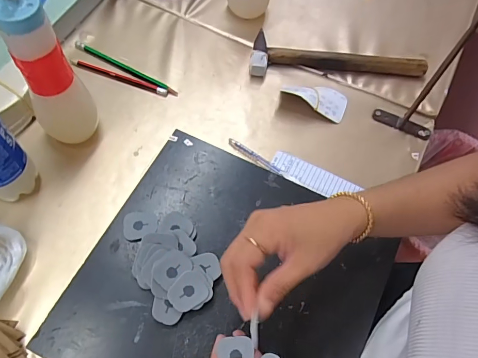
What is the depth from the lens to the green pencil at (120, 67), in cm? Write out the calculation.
Opposite edges: (74, 43), (176, 94)
True size across the line of sight ≈ 16.3 cm
Apparent size = √((176 − 74)² + (94 − 43)²) = 114 px
Focal length ≈ 370 px
Depth = focal length × true size / apparent size = 370 × 16.3 / 114 = 52.9 cm
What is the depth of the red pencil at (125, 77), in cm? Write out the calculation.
Opposite edges: (72, 62), (168, 93)
True size across the line of sight ≈ 14.3 cm
Apparent size = √((168 − 72)² + (93 − 62)²) = 101 px
Depth = focal length × true size / apparent size = 370 × 14.3 / 101 = 52.4 cm
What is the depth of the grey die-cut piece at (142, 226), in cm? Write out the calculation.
Opposite edges: (122, 226), (157, 226)
True size across the line of sight ≈ 3.9 cm
Apparent size = 157 − 122 = 35 px
Depth = focal length × true size / apparent size = 370 × 3.9 / 35 = 41.2 cm
